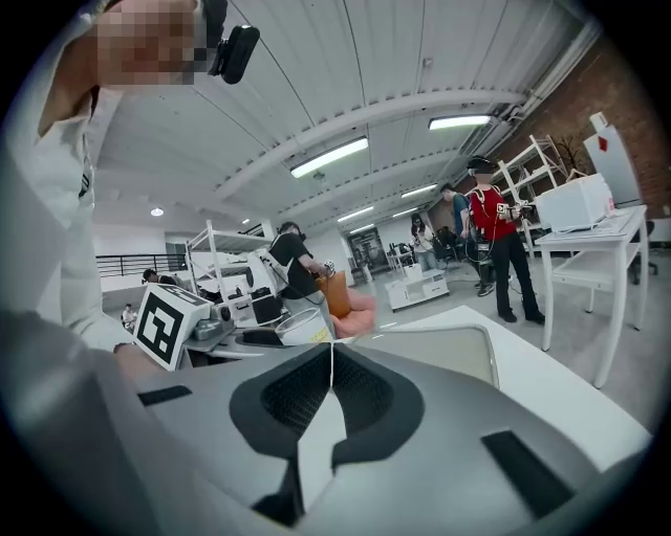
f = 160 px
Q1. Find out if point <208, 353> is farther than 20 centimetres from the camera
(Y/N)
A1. N

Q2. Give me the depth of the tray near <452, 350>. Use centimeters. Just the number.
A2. 26.6

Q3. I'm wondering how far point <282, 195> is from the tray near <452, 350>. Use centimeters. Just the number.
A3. 386.3

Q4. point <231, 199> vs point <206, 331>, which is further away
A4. point <231, 199>

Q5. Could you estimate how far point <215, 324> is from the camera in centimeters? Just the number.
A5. 14.3

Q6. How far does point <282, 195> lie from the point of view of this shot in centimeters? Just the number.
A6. 335.8

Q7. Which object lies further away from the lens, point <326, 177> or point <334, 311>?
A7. point <326, 177>

